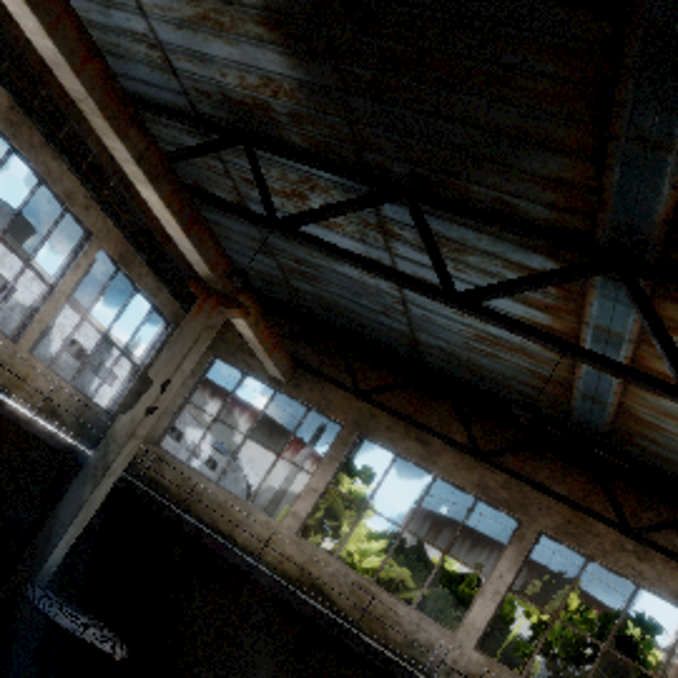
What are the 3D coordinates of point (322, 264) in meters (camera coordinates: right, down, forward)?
(-0.45, -1.44, 15.98)

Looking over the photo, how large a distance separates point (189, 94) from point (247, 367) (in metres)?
7.84

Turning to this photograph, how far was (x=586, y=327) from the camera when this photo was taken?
41.8 ft

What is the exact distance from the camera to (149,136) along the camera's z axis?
11.0 m

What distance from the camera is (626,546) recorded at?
15.8 m

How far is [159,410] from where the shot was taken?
46.4 feet

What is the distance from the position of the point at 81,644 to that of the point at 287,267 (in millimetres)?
8624

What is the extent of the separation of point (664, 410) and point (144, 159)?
9.07m

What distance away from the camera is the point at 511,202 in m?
10.7

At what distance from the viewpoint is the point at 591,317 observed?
40.7ft

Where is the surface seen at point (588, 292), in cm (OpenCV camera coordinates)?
(330, -62, 1178)

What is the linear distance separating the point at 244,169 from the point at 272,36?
400cm

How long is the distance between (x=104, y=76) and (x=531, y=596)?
89.7 feet

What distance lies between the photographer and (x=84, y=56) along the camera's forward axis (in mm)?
9423

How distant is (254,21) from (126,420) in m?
7.14

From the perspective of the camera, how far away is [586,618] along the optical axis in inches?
1170

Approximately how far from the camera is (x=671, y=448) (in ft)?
49.2

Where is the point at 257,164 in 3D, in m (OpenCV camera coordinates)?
(-1.33, -2.65, 12.30)
